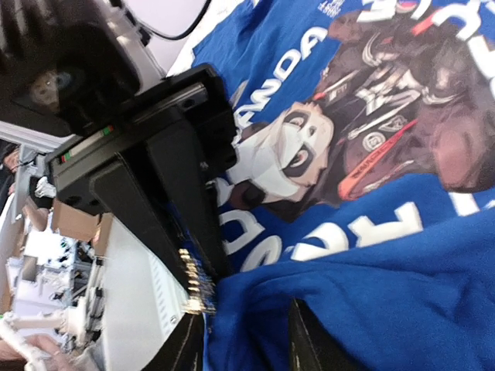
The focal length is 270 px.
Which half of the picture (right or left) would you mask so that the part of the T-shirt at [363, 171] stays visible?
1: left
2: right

1

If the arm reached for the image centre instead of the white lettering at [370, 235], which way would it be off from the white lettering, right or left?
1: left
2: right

1

